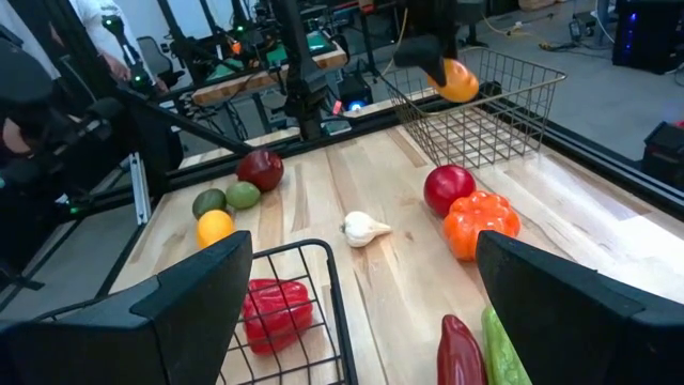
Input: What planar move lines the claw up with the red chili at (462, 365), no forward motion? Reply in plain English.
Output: Lining the jaws up with the red chili at (462, 365) requires a translation of 8.5cm to the right and 16.7cm down.
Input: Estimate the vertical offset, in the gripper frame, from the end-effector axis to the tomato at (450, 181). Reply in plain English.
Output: In the end effector's frame, the vertical correction needed to align with the tomato at (450, 181) is 9.3cm down.
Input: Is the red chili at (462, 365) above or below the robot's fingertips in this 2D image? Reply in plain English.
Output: In the 2D image, the red chili at (462, 365) is below the robot's fingertips.
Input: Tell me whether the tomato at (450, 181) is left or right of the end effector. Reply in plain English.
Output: In the photo, the tomato at (450, 181) is found to the right of the gripper.
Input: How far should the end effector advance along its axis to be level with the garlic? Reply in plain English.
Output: Counting only the direction the gripper points, the garlic is ahead of the jaw tips by 30.4cm.
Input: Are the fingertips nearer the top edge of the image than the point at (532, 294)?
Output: Yes.
